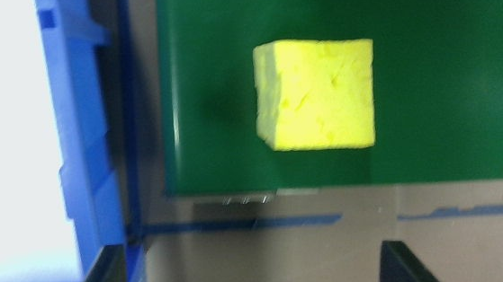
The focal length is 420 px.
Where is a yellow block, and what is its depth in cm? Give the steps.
Location: (315, 94)
Edge pixels: (257, 96), (372, 93)
Size in pixels = sqrt((372 - 257)**2 + (96 - 93)**2) = 115 px
Physical size ~ 7.4 cm
Depth = focal length * physical size / size in pixels = 420 * 7.4 / 115 = 27.0 cm
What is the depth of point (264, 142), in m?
0.297
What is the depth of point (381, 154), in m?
0.302
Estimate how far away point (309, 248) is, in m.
0.380
